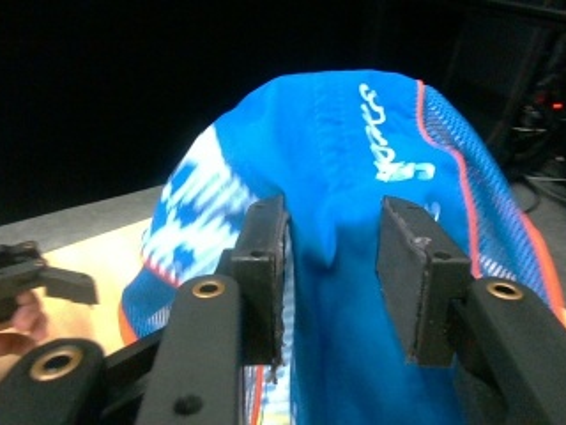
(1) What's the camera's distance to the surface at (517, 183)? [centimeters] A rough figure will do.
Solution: 175cm
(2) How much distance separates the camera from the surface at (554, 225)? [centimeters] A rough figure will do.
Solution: 150cm
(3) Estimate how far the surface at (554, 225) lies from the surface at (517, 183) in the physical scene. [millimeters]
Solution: 308mm
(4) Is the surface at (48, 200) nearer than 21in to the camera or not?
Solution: No
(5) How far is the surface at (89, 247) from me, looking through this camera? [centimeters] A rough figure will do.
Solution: 48cm
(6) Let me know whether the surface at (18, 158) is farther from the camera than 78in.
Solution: No
